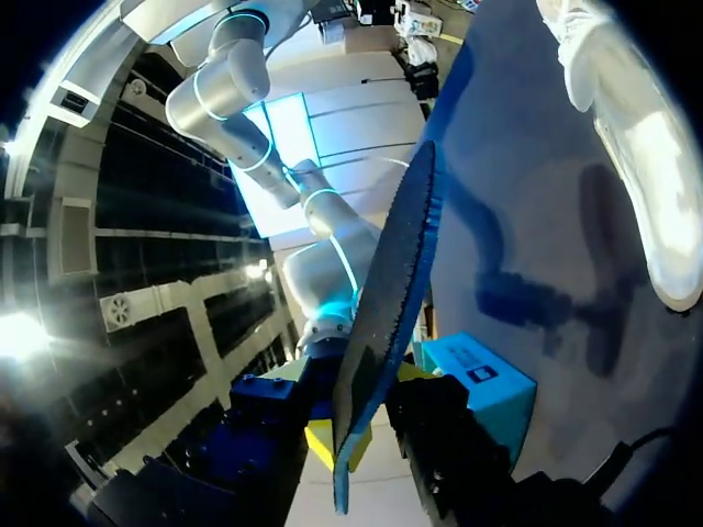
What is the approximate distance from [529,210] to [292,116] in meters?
1.506

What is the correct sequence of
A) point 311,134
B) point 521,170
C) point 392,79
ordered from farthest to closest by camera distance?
point 392,79 → point 311,134 → point 521,170

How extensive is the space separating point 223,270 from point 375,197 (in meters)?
3.875

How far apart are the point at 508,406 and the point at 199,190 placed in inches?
213.07

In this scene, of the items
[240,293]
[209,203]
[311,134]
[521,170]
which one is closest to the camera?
[521,170]

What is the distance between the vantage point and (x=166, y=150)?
9.946 ft

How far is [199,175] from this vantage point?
3969mm

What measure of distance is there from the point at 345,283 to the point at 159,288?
404.0 centimetres

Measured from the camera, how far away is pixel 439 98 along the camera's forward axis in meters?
0.435

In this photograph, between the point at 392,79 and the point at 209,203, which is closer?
the point at 392,79

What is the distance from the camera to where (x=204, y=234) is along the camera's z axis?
4.088 meters

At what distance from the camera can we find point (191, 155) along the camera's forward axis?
3710 millimetres

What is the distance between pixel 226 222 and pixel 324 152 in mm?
3766

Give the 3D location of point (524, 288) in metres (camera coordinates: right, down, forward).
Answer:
(0.307, 0.034, 0.322)

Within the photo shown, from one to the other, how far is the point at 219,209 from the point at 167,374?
11.910ft

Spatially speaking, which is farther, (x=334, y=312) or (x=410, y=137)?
(x=410, y=137)

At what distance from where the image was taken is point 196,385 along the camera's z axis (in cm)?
310.9

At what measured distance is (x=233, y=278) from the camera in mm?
4775

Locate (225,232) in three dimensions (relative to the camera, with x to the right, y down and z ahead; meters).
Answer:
(-2.800, -0.836, 4.695)

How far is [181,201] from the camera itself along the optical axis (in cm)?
351.4

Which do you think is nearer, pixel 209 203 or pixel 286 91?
pixel 286 91

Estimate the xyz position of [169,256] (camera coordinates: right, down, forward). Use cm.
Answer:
(-314.9, -22.4, 318.2)

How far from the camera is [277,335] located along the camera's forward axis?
597.7cm
